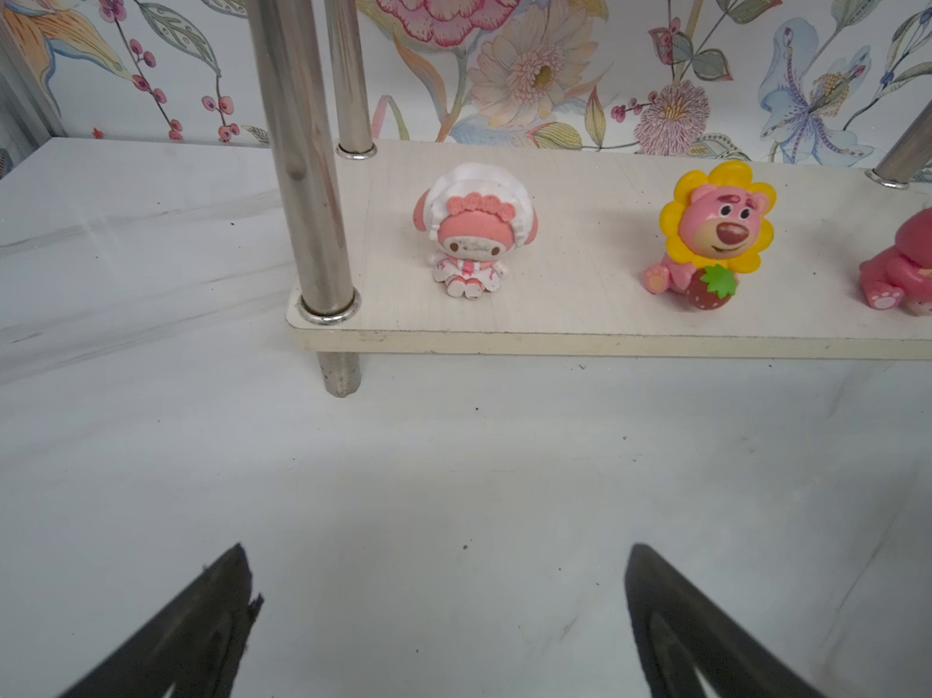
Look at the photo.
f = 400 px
Distance and direction, both horizontal and vertical, from the gripper's aim to the whitish round-headed figurine @ (467, 231)?
Right 1.2cm, up 4.9cm
